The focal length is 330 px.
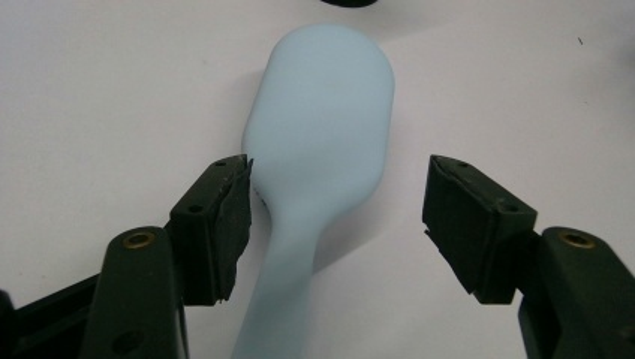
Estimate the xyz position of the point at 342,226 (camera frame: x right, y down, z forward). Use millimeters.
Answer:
(14, 26, 179)

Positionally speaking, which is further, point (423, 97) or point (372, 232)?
point (423, 97)

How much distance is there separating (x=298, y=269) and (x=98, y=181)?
0.115 meters

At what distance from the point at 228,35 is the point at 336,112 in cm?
12.3

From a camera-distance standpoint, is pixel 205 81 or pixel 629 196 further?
pixel 629 196

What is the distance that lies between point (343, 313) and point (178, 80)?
0.560 feet

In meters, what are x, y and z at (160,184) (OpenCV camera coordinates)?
(-0.083, 0.003, 0.171)

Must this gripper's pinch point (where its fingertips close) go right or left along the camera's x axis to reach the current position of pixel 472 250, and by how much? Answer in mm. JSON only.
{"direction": "right", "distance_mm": 29}

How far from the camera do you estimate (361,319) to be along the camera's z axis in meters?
0.157

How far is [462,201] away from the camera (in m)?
0.085

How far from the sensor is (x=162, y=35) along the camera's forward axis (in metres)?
0.222

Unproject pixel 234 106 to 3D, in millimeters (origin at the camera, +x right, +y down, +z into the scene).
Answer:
(-52, -46, 204)

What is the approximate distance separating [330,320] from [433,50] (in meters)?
0.230

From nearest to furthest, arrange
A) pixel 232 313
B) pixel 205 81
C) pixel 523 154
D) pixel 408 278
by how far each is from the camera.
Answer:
pixel 232 313 < pixel 408 278 < pixel 205 81 < pixel 523 154

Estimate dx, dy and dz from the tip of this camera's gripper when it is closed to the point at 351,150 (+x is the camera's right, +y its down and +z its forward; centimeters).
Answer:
(0.6, -1.6, 4.7)

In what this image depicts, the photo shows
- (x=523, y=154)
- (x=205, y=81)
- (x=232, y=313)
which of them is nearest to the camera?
(x=232, y=313)

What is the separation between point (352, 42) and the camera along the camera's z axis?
7.41 inches

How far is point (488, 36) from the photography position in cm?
29.5

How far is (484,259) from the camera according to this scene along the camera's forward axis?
77 millimetres

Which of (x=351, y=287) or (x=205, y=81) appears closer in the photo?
(x=351, y=287)

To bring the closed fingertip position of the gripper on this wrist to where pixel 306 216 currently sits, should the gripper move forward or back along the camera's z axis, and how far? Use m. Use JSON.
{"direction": "forward", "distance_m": 0.032}

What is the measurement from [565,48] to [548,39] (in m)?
0.017

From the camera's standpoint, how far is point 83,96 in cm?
18.8

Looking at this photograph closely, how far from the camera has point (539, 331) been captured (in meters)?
0.067

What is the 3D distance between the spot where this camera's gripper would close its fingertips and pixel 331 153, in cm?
4.6

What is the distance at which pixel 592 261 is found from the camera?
0.210ft

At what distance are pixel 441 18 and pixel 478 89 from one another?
0.085 meters
